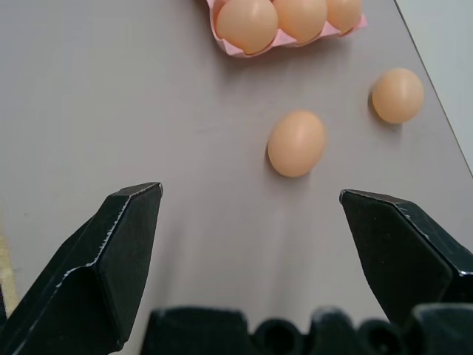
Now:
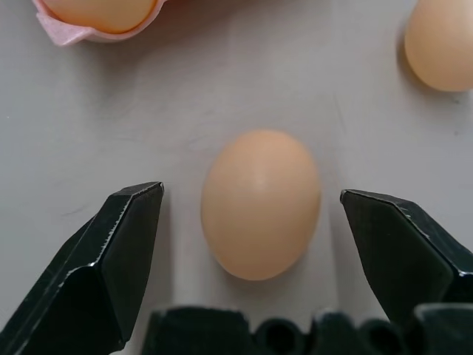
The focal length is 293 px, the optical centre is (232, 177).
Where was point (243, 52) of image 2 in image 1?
[290, 81]
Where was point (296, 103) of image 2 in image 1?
[312, 112]
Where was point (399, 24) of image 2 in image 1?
[370, 88]
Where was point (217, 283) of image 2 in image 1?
[262, 184]
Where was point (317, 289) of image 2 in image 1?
[310, 198]
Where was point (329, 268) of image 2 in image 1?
[317, 190]
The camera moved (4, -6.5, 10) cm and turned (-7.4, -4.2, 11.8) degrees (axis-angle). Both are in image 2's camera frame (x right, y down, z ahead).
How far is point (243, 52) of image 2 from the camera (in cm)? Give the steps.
In image 1: (290, 81)
Lens distortion: small
Without the rotation = (290, 81) rotated by (7.4, 4.2, -11.8) degrees = (290, 22)
Disparity in x = 290 - 243 = 47 px
Pixels from centre = 290 - 232 = 58 px
Depth = (focal length * move right - pixels from centre * move ahead) / disparity = (293 * 4 - 58 * 10) / 47 = (1172 - 580) / 47 = 592 / 47 = 12.6 cm
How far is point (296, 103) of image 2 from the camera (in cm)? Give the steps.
In image 1: (312, 112)
Lens distortion: small
Without the rotation = (312, 112) rotated by (7.4, 4.2, -11.8) degrees = (319, 51)
Disparity in y = 51 - 103 = -52 px
Pixels from centre = 51 - 177 = -126 px
Depth = (focal length * move down - pixels from centre * move ahead) / disparity = (293 * (-6.5) - (-126) * 10) / (-52) = (-1904.5 - (-1260)) / (-52) = -644.5 / (-52) = 12.4 cm
